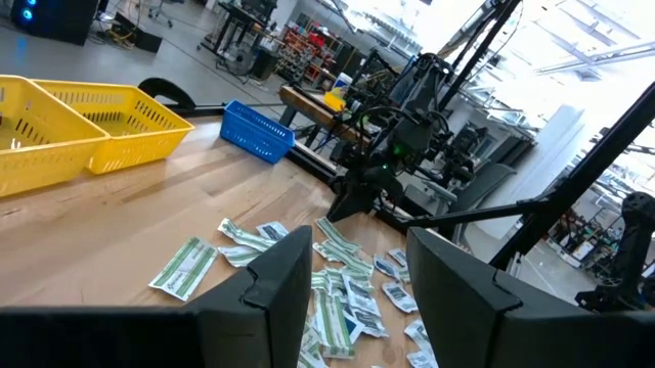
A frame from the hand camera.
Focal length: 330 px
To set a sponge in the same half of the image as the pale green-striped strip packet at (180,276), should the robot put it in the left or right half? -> left
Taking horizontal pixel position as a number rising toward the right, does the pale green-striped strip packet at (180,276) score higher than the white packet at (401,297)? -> no
